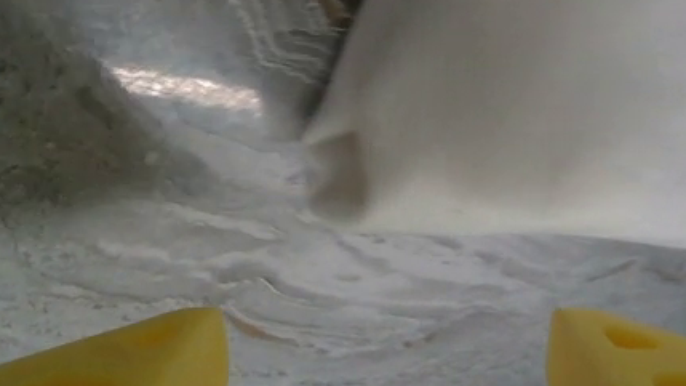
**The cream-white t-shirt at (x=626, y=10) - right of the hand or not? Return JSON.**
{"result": true}

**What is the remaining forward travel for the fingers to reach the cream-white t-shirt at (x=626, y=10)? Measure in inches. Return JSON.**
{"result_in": 1.1}

